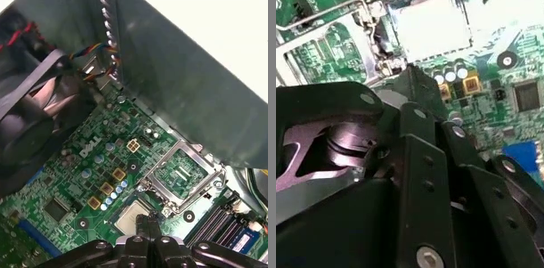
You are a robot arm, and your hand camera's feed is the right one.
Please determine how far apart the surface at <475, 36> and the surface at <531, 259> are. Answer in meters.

roughly 0.150 m

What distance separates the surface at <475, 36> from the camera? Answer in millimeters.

roughly 205 mm

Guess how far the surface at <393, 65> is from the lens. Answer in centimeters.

roughly 21.4 cm

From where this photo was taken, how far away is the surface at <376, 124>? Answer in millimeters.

roughly 118 mm

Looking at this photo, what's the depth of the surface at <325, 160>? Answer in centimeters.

roughly 11.3 cm

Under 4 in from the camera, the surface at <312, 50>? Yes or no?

no

